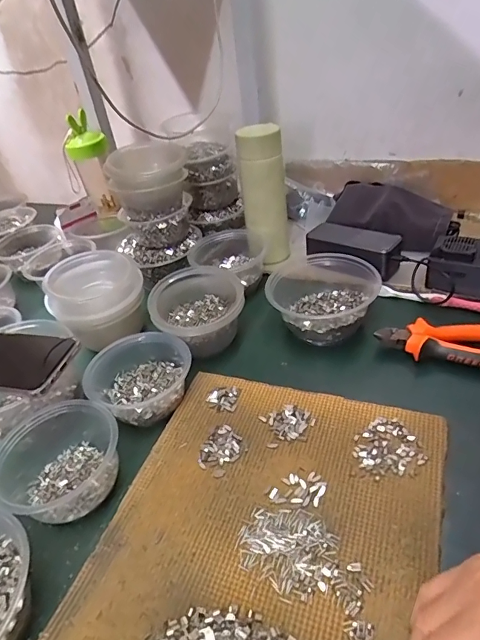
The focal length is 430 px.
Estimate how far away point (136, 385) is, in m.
0.464
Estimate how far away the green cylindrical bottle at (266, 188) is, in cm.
65.6
